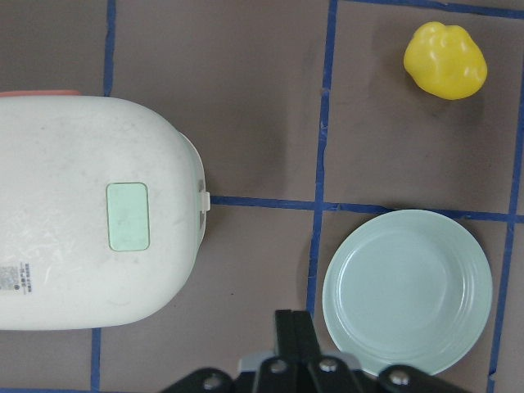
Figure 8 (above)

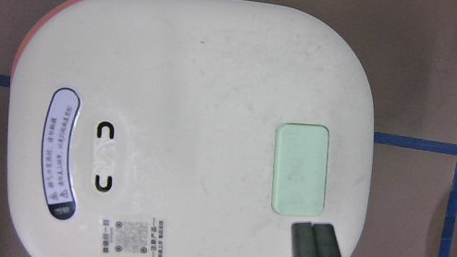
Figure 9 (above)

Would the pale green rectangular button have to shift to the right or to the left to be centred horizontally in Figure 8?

right

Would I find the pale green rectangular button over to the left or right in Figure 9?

right

